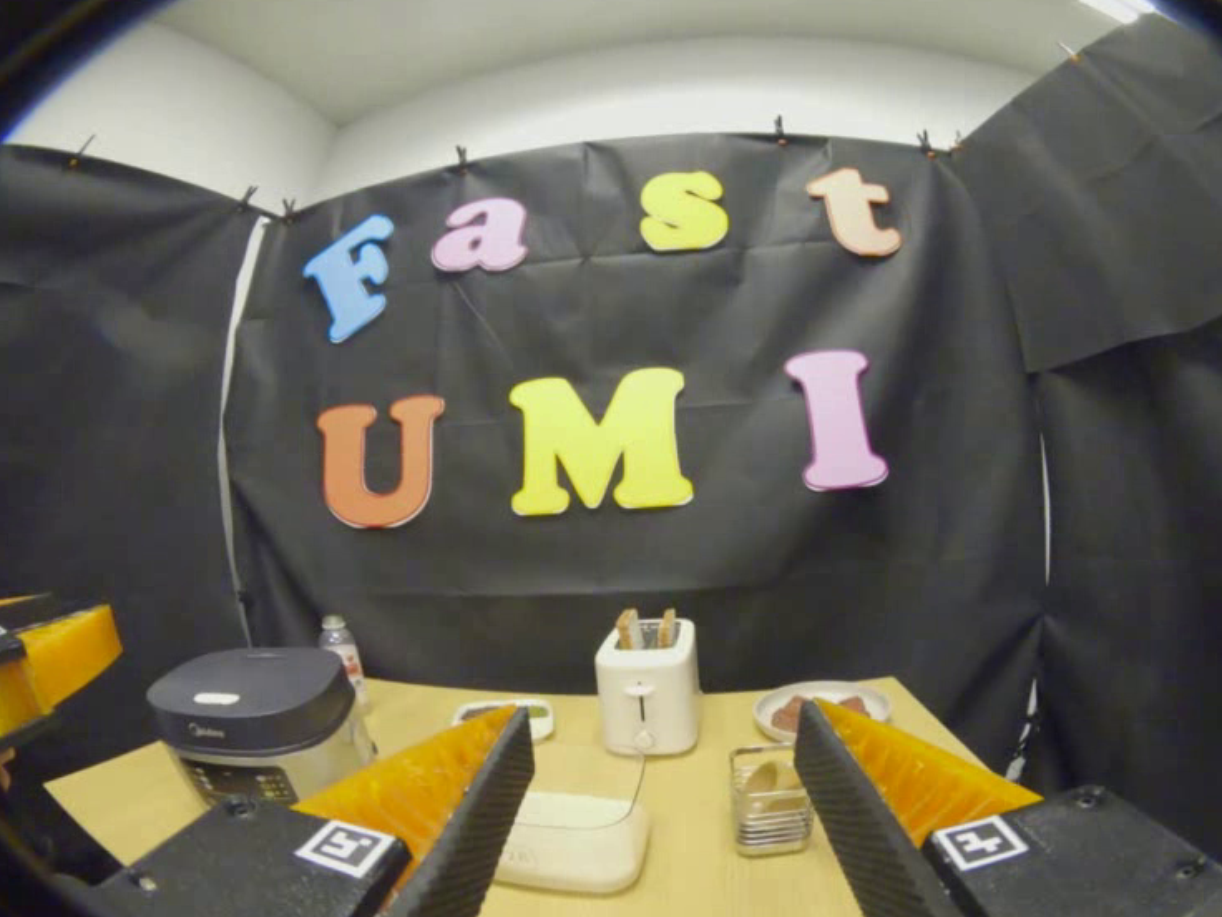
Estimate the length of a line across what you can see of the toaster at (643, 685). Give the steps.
Actual size ≈ 13.3 cm
Edges: (596, 685), (699, 685)
Size in the image = 699 - 596 = 103 px
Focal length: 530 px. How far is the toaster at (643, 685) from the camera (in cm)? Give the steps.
Distance = focal length · actual size / size in the image = 530 · 13.3 / 103 = 68.4 cm
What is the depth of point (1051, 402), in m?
0.841
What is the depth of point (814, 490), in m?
0.959
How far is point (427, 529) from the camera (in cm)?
100.6
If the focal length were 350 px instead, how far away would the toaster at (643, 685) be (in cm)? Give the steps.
Distance = focal length · actual size / size in the image = 350 · 13.3 / 103 = 45.2 cm
